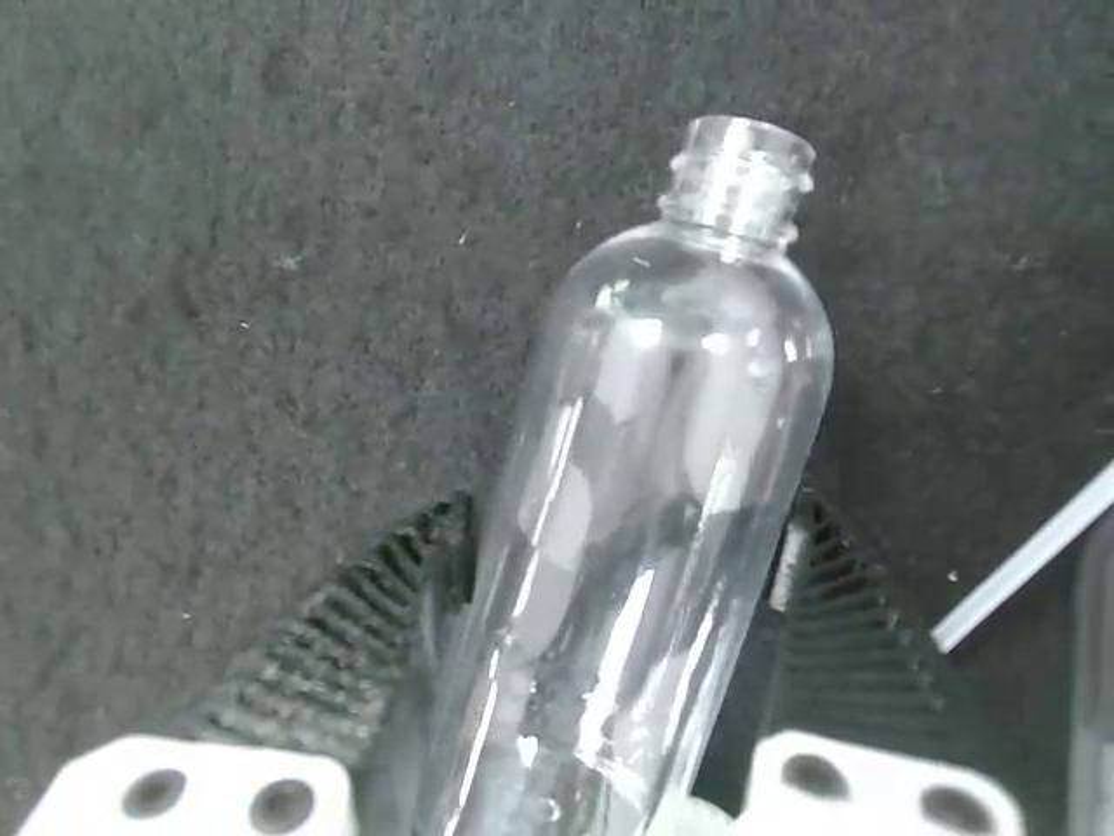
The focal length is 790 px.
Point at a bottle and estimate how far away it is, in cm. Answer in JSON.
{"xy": [679, 382], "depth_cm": 12.5}
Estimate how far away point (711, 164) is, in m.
0.13
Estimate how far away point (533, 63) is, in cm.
13.2
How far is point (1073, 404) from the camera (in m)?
0.12
